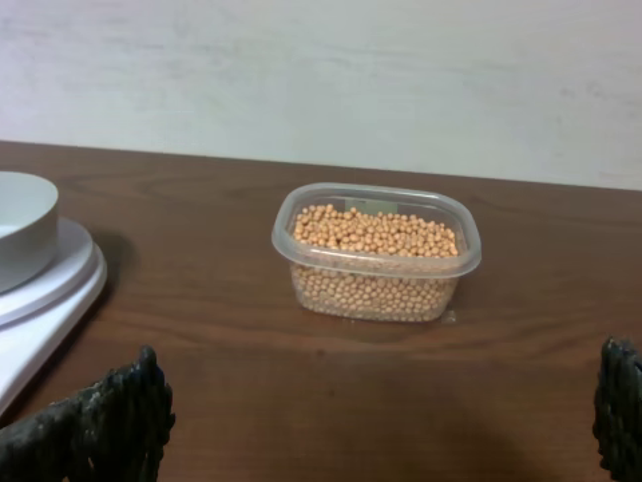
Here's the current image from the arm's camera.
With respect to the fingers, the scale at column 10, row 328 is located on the left.
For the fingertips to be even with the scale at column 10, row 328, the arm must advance 16 cm.
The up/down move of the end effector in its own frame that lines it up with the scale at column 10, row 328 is 10 cm down.
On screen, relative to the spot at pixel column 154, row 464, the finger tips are higher.
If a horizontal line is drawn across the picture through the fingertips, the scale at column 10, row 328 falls above it.
